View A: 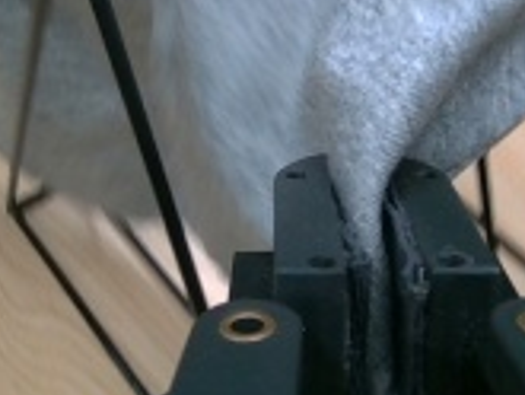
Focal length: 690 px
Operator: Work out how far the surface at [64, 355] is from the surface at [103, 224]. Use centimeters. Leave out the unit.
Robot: 5.8
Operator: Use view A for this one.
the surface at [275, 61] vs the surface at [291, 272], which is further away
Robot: surface at [275, 61]
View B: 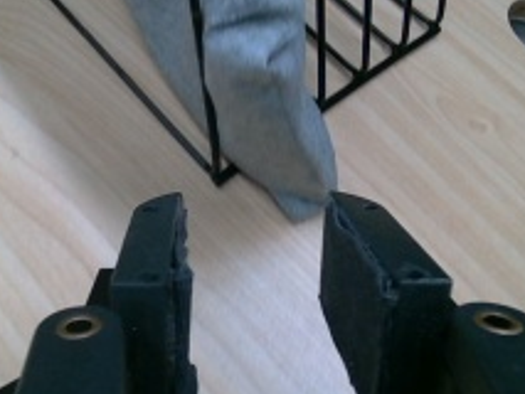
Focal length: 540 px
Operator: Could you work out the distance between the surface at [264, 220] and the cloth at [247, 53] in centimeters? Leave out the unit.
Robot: 7.3
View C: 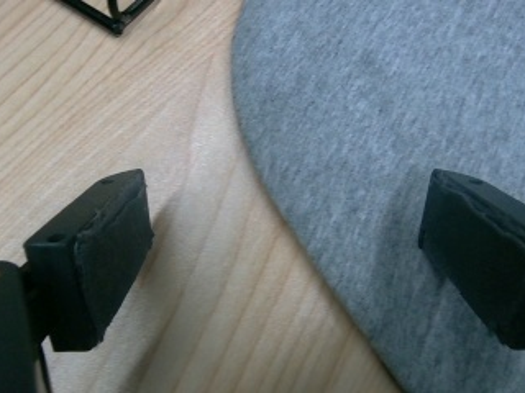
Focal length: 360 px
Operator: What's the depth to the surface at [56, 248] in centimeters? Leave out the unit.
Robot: 6.0
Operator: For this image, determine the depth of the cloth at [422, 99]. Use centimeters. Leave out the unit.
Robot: 12.0
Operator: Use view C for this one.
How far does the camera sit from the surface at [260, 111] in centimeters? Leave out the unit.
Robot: 11.6
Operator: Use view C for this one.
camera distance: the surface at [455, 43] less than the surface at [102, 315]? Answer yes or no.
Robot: No.
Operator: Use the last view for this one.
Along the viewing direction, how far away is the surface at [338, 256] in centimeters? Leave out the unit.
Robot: 10.1
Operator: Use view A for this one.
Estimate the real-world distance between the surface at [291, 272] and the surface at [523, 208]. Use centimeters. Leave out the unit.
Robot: 25.3
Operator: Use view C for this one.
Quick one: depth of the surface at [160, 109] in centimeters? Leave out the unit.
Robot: 11.6
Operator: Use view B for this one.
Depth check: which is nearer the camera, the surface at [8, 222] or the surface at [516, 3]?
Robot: surface at [8, 222]
